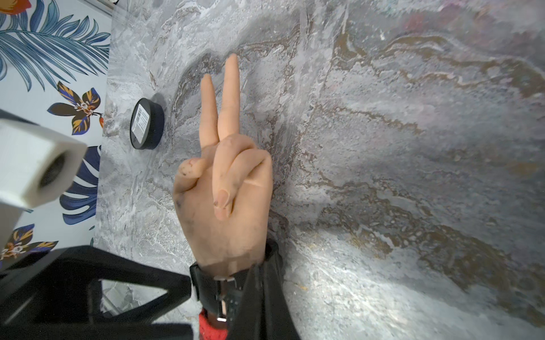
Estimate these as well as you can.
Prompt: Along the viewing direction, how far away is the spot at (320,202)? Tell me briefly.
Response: I'd estimate 15.5 centimeters.

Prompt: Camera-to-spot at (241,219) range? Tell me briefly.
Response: Maybe 14.3 centimeters.

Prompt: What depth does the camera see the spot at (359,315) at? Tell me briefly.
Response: It's about 13.2 centimeters away.

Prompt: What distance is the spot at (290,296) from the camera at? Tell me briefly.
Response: Depth: 16.2 centimeters.

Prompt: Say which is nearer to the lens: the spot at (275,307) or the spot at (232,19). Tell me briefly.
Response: The spot at (275,307).

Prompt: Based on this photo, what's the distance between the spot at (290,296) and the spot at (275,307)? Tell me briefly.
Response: It's about 11.4 centimeters.

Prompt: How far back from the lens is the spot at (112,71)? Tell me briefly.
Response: The camera is 50.0 centimeters from the spot at (112,71).

